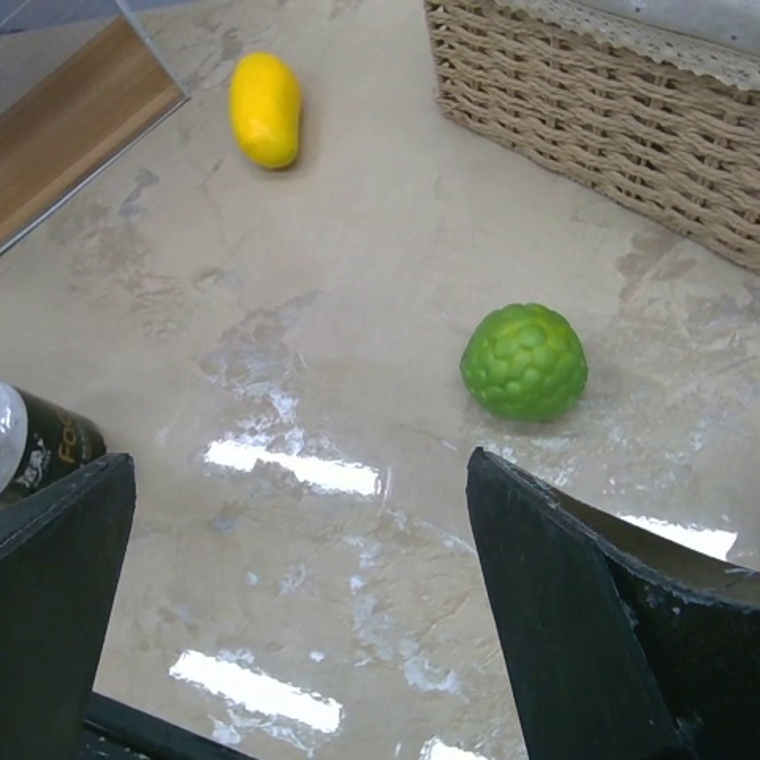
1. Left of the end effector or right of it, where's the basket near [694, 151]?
right
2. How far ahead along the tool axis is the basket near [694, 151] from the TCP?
approximately 25.2 cm
